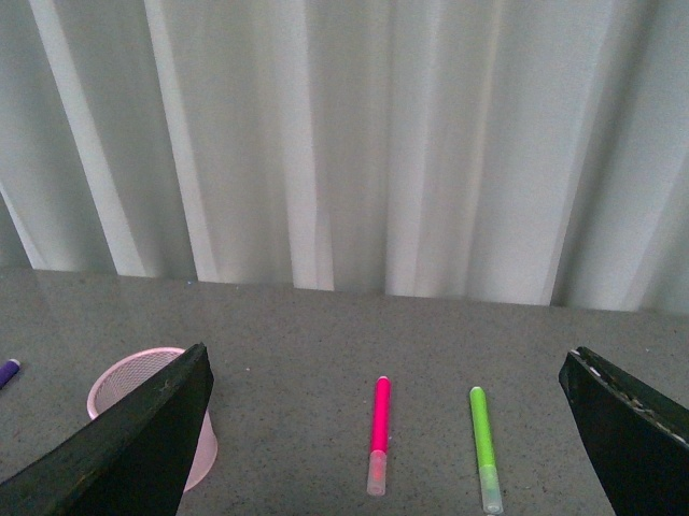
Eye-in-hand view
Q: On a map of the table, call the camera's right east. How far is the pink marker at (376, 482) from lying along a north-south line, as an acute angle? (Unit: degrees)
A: 8
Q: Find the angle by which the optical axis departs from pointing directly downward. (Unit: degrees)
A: 61
